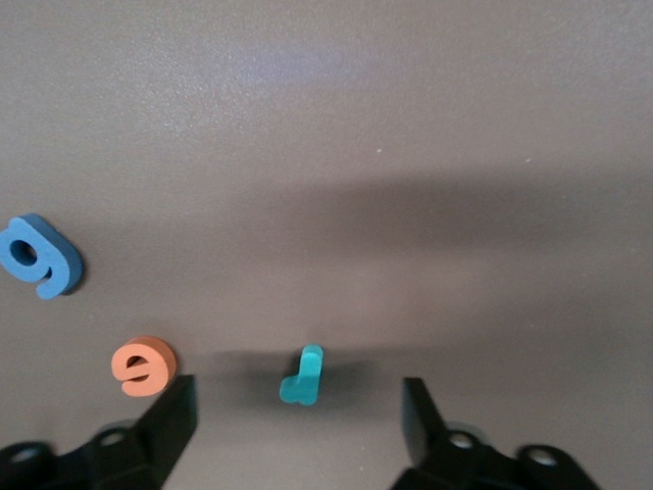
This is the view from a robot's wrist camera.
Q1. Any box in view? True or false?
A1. false

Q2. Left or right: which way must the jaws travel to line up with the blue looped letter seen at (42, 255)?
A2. left

